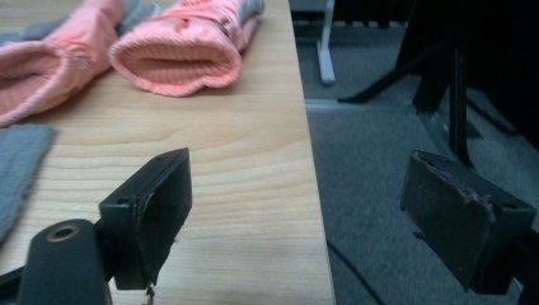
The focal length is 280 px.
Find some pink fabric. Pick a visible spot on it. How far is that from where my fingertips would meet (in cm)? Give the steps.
Where the fingertips would meet: at (290, 168), depth ~ 11.2 cm
Pink fabric: at (177, 56), depth ~ 20.6 cm
Forward = object depth - fingertip depth = 20.6 - 11.2 = 9.4 cm
Right of the fingertips ~ -7.7 cm
Down from the fingertips ~ -7.8 cm
Distance = sqrt(forward**2 + right**2 + down**2) = sqrt(9.4**2 + (-7.7)**2 + (-7.8)**2) = 14.4 cm
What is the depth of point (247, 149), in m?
0.182
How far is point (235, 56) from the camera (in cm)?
20.5
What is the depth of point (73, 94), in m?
0.207
